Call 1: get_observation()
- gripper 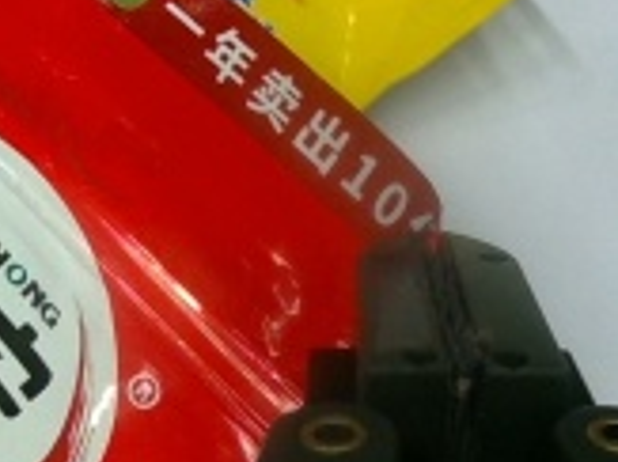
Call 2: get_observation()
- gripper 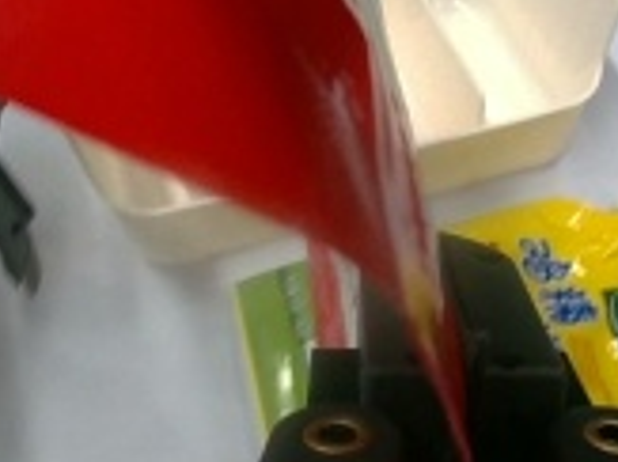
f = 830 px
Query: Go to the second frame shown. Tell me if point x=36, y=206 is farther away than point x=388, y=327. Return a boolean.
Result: True
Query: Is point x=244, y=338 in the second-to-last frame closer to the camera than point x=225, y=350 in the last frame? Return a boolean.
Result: True
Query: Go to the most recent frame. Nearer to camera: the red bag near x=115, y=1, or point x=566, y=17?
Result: red bag near x=115, y=1
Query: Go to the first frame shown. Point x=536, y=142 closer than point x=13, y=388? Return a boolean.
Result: False
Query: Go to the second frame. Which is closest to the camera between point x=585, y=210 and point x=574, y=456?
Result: point x=574, y=456
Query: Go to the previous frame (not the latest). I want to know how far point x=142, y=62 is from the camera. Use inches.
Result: 4.5
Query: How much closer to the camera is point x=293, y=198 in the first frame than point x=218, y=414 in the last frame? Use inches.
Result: 9.0
